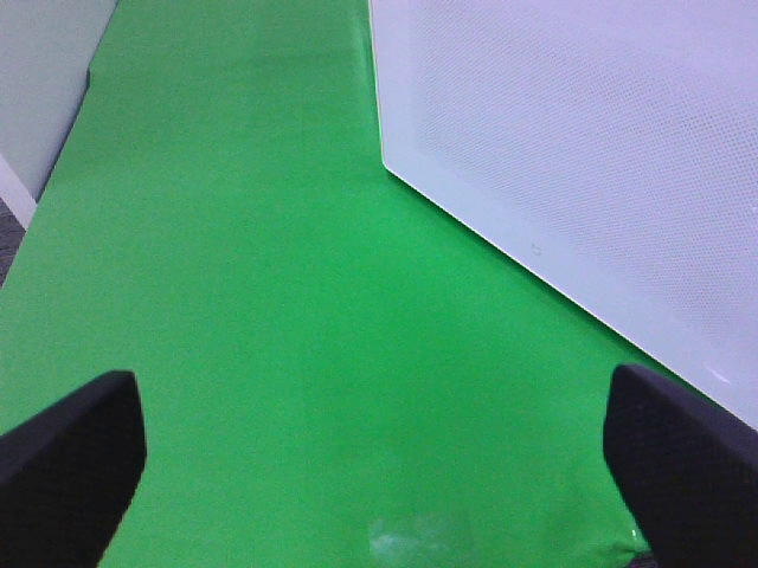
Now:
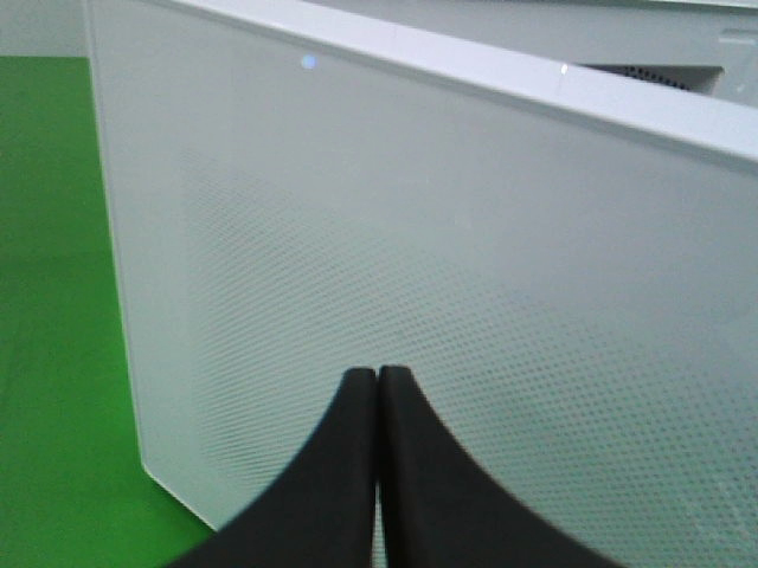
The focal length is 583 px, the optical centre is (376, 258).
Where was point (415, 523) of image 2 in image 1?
on the gripper
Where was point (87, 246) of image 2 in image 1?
[329, 37]
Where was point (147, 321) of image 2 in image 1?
[383, 55]
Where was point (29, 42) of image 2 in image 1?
out of view
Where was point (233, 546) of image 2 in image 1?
on the gripper
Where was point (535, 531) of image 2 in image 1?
on the gripper
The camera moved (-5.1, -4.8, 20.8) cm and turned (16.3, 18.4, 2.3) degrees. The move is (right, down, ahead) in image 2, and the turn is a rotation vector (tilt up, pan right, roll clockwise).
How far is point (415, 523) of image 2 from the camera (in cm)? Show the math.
Same point in image 1: it moves with the camera, so can't triangulate
Estimated depth ≈ 6.7 cm
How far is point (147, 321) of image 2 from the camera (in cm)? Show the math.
Same point in image 1: (383, 55)
Lens distortion: small
With the camera's turn undone = (383, 55) rotated by (-16.3, -18.4, -2.3) degrees = (189, 228)
Disparity in y = 228 − 321 = -93 px
Pixels from centre = 228 − 258 = -30 px
Depth = (focal length × move down − pixels from centre × move ahead) ÷ disparity = (583 × (-4.8) − (-30) × 20.8) ÷ (-93) = (-2798.4 − (-624)) ÷ (-93) = -2174.4 ÷ (-93) = 23.4 cm
